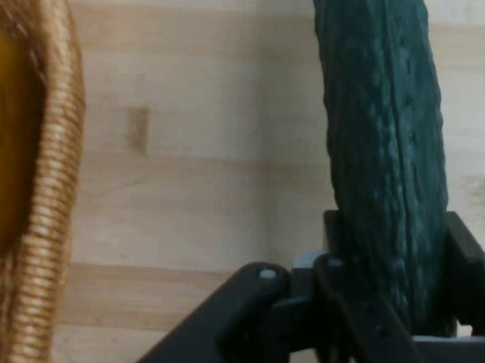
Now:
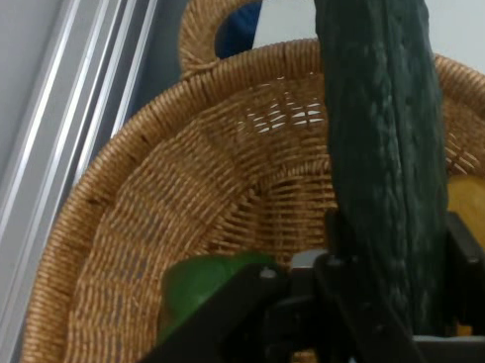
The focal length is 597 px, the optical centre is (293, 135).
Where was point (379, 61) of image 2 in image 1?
moved
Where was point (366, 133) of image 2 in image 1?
moved
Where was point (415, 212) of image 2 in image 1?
moved
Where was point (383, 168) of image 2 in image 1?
moved
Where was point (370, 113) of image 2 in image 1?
moved
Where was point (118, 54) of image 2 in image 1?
out of view
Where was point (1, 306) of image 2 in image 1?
out of view
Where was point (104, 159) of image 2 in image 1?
out of view
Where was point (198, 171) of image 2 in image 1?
out of view
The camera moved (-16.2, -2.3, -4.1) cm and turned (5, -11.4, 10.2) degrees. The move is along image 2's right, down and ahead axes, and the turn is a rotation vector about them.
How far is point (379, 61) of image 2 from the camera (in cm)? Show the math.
In image 1: it moved, so can't triangulate
Depth ≈ 14.6 cm
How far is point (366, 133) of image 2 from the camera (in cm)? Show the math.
In image 1: it moved, so can't triangulate
Depth ≈ 14.7 cm
